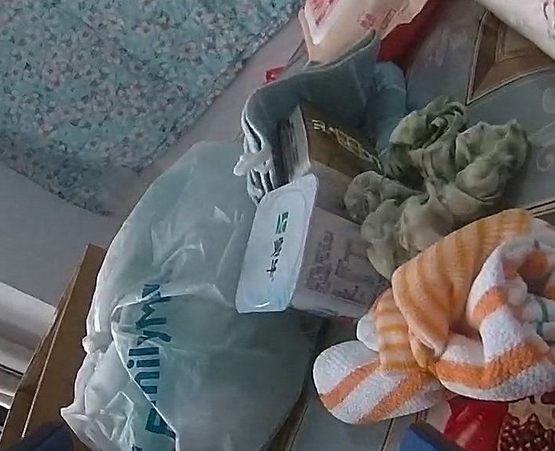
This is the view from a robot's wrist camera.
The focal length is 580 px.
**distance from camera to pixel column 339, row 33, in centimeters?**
around 42.3 centimeters

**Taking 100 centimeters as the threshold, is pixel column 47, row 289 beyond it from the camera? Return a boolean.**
true

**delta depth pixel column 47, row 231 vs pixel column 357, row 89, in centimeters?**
around 187.1 centimeters

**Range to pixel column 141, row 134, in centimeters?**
around 214.1 centimeters

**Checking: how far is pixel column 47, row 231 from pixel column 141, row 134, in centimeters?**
around 54.8 centimeters

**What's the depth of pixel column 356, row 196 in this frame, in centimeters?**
around 26.9 centimeters

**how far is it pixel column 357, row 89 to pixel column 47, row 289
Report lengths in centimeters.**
around 196.8 centimeters

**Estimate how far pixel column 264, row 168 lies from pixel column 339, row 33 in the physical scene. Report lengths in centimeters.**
around 17.8 centimeters

